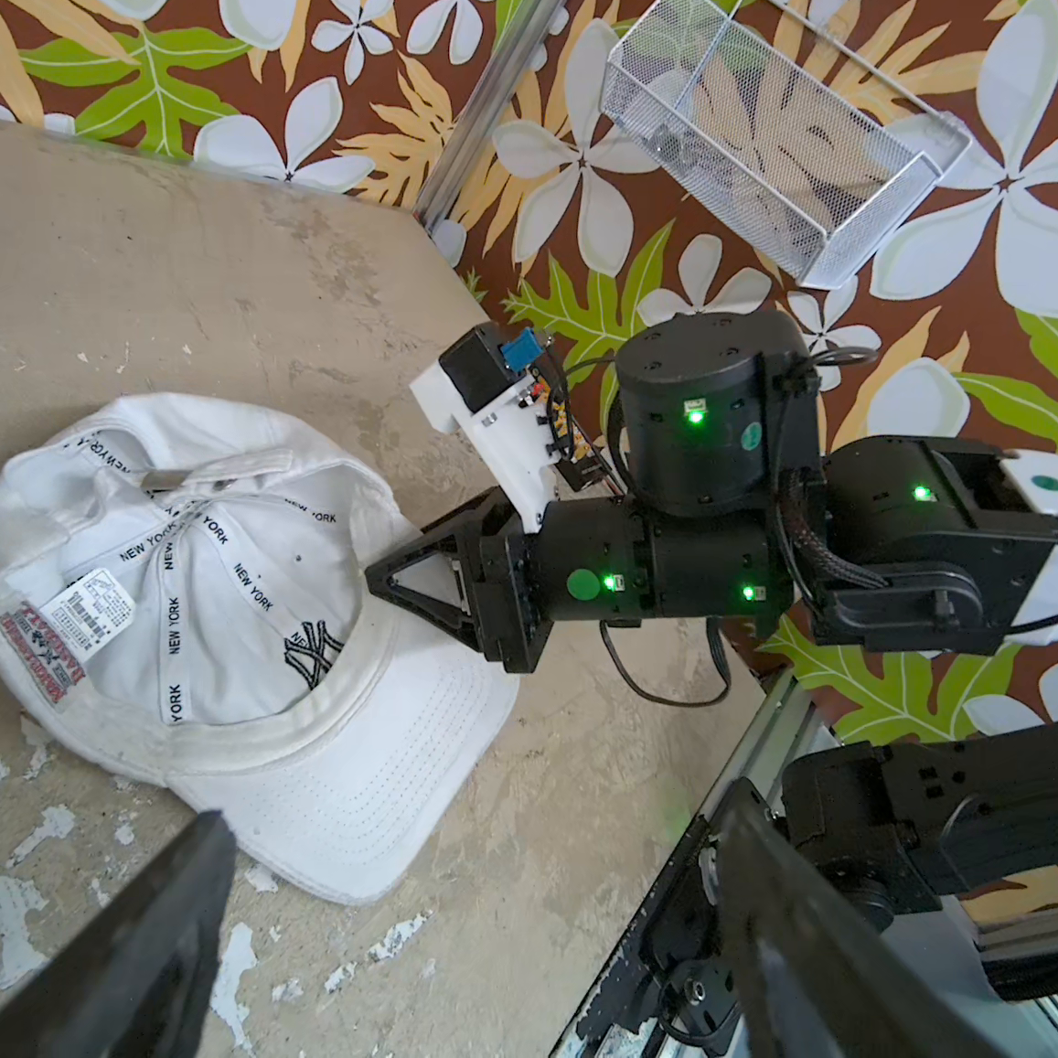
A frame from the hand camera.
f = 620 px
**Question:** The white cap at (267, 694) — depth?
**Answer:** Roughly 33.5 centimetres from the viewpoint.

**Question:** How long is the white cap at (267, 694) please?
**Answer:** Looks like 28.5 centimetres.

